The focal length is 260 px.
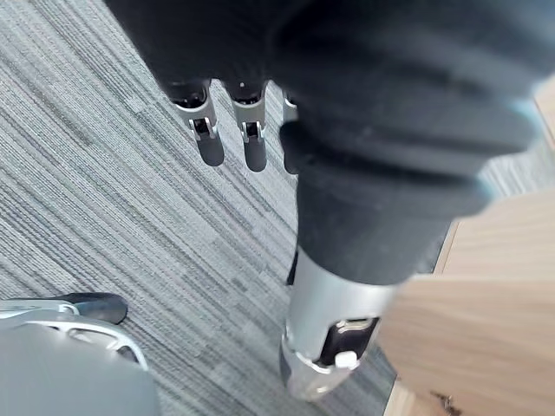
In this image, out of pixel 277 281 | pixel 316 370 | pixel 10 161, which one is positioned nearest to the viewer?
pixel 316 370

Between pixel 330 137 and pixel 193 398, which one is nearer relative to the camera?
pixel 330 137

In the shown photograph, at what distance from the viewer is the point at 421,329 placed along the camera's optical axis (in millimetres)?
595

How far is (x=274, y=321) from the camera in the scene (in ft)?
2.110

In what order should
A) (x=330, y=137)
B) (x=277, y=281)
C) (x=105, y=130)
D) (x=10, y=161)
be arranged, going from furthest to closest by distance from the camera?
(x=277, y=281)
(x=105, y=130)
(x=10, y=161)
(x=330, y=137)

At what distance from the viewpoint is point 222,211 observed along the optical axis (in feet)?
2.034

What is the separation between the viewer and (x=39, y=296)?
1.411 ft

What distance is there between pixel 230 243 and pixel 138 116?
334 millimetres

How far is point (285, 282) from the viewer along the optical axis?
2.252 ft

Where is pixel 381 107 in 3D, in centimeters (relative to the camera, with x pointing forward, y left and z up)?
(4.3, -1.6, 1.8)

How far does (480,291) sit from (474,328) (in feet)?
0.335

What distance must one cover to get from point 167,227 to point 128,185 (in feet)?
0.362

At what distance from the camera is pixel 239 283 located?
0.613 meters

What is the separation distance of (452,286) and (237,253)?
17.36 inches

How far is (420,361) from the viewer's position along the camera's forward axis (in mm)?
670

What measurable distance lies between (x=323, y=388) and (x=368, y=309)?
6.7 cm

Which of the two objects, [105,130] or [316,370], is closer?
[316,370]

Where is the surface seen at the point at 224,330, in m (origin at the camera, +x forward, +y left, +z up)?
(0.577, 0.134, -0.252)

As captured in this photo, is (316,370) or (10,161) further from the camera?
(10,161)

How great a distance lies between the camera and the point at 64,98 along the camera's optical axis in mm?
495

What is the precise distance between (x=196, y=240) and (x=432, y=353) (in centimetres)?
60.2

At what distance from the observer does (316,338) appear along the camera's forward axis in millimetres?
87

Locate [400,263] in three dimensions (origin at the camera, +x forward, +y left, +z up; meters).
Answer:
(0.062, -0.027, -0.011)
